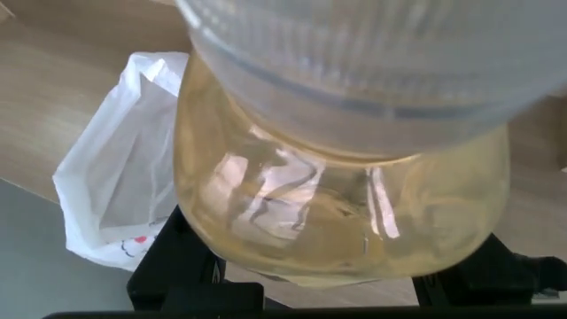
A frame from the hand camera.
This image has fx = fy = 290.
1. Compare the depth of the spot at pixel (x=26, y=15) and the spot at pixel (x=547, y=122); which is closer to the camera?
the spot at pixel (x=547, y=122)
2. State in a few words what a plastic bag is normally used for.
Carrying or holding items
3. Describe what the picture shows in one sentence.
A clear container with a yellowish tint and a ridged upper part is seen close up above a wooden surface, with a white plastic bag to its left and black gripper parts at the bottom.
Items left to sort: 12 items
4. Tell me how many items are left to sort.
There are 12 items left to sort.
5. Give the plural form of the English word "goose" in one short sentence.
The plural of "goose" is "geese".
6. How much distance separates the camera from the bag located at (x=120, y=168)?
48.8 centimeters
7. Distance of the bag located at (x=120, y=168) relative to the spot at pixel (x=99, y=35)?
38.3 centimeters
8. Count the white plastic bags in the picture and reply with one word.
One
